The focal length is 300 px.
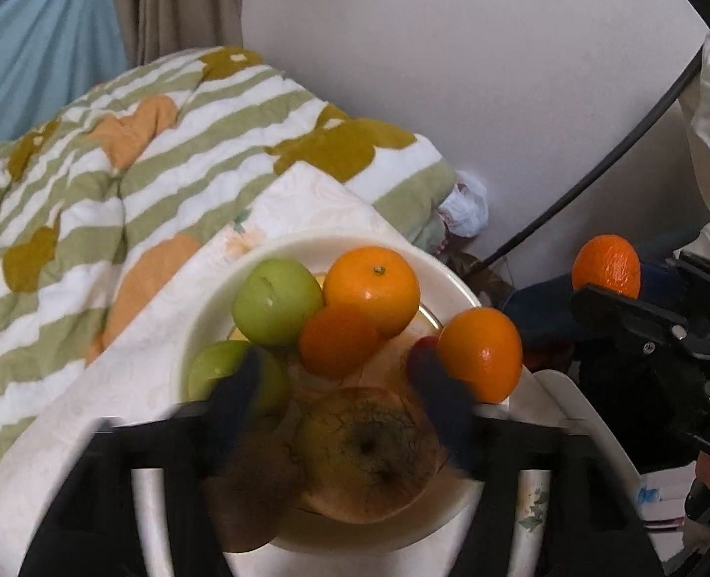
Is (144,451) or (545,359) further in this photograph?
(545,359)

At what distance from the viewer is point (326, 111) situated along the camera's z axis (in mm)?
510

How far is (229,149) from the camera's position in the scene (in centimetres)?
48.5

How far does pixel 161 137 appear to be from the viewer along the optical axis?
0.489 meters

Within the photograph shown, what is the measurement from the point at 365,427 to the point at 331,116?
1.750 feet

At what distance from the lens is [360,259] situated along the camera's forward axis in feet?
0.554

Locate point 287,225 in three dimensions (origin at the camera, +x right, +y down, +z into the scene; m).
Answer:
(-0.052, -0.049, 0.228)

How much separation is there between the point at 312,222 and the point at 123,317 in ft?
0.967

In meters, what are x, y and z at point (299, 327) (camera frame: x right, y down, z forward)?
(-0.028, 0.020, 0.153)

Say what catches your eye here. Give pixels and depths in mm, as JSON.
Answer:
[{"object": "plate", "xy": [448, 277], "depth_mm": 195}]

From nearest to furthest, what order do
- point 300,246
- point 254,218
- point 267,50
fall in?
point 300,246, point 254,218, point 267,50

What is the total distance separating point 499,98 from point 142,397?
27.49 inches

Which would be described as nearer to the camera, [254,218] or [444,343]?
[444,343]

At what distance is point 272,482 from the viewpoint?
0.311ft

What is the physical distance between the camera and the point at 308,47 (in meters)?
0.674

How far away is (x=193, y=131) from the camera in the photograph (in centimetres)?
50.4

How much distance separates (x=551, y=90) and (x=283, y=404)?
0.626 meters

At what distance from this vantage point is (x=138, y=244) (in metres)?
0.383
